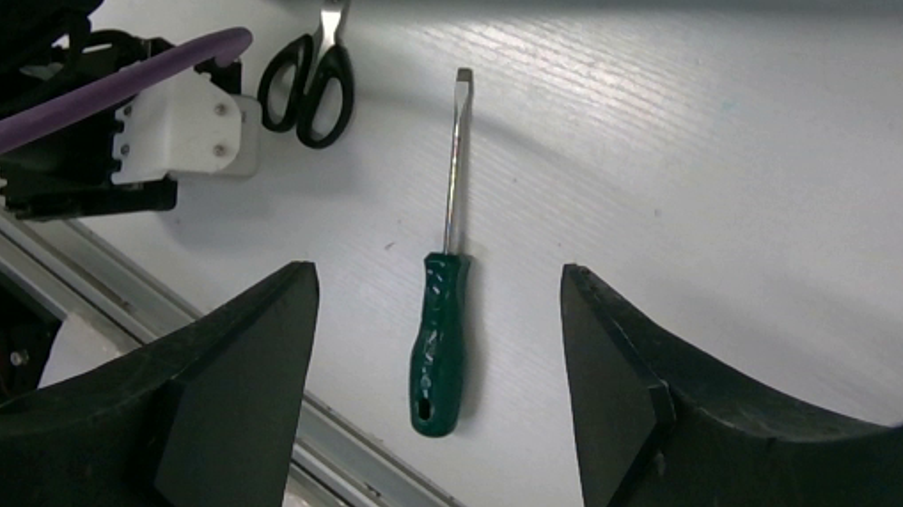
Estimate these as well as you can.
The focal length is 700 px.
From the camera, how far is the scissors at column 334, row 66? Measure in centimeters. It's about 40.1 centimeters away.
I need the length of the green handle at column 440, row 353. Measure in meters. around 0.095 meters
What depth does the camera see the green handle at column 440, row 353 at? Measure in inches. Maybe 14.3 inches.
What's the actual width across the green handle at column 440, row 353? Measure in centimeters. The green handle at column 440, row 353: about 2.5 centimeters.
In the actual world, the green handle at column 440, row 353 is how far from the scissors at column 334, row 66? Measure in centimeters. About 17.3 centimeters apart.
